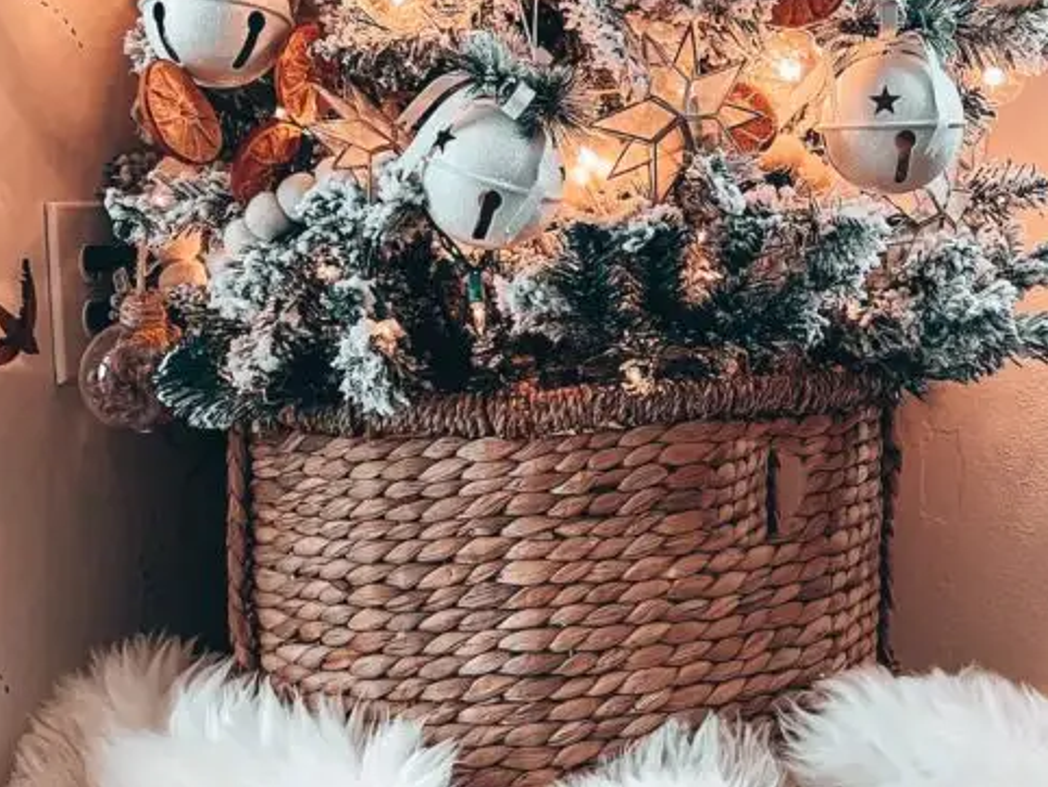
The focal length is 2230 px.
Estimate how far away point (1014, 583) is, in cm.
172.2
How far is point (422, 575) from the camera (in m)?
1.347
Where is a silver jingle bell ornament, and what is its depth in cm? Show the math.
Pixel: (896, 118)
Opposite edges: (875, 192), (918, 38)
Size in pixels = sqrt((918 - 875)**2 + (192 - 38)**2) = 160 px
True size ~ 9.2 cm
Distance = focal length * true size / size in pixels = 2230 * 9.2 / 160 = 128.2 cm
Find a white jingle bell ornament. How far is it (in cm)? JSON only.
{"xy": [211, 11], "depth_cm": 128.7}
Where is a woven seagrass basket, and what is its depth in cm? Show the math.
Pixel: (568, 561)
Opposite edges: (235, 592), (886, 531)
Size in pixels = sqrt((886 - 235)**2 + (592 - 531)**2) = 654 px
True size ~ 39.6 cm
Distance = focal length * true size / size in pixels = 2230 * 39.6 / 654 = 135.0 cm
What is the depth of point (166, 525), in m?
1.614
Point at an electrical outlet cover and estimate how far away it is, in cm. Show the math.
Pixel: (77, 281)
Opposite edges: (70, 385), (81, 203)
Size in pixels = sqrt((81 - 70)**2 + (385 - 203)**2) = 182 px
True size ~ 12.2 cm
Distance = focal length * true size / size in pixels = 2230 * 12.2 / 182 = 149.5 cm
